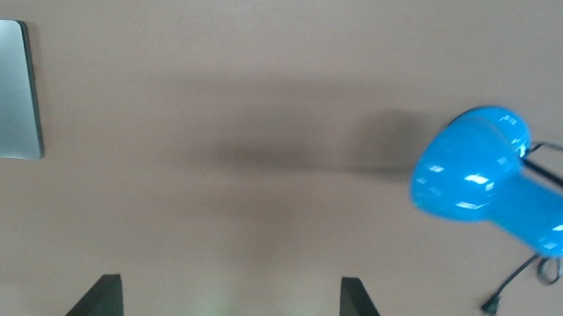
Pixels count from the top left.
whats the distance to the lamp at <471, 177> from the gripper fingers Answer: Roughly 27.1 cm
